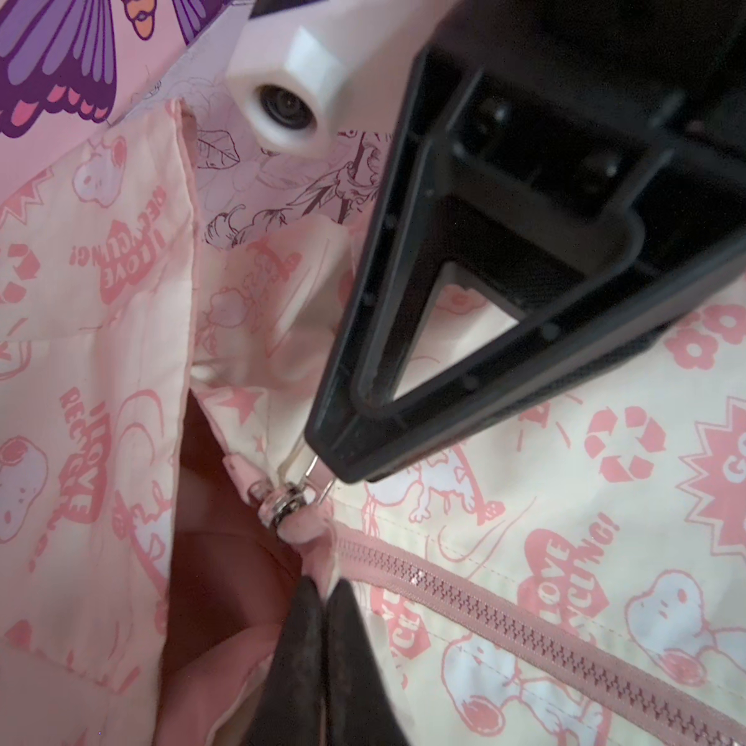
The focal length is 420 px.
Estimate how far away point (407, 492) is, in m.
0.162
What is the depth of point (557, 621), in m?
0.150
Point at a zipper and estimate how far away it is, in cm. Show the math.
Location: (650, 703)
Endpoints: (538, 667), (558, 628)
Apparent span = √((558 − 538)² + (667 − 628)²) = 44 px
Real span ≈ 1.5 cm
Distance = focal length × real span ÷ apparent span = 420 × 1.5 ÷ 44 = 14.3 cm
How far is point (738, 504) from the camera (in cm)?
15.7
